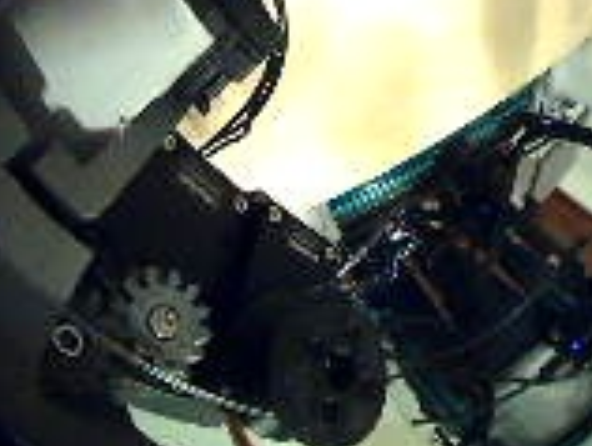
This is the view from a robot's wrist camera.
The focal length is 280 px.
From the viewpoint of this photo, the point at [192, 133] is 15 cm away.
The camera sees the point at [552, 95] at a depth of 28 cm.
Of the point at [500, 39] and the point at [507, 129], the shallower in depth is the point at [500, 39].
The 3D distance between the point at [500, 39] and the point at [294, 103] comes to 17 cm.
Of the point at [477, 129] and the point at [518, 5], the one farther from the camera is the point at [477, 129].
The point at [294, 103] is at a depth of 15 cm.
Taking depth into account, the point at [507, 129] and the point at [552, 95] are 8 cm apart.
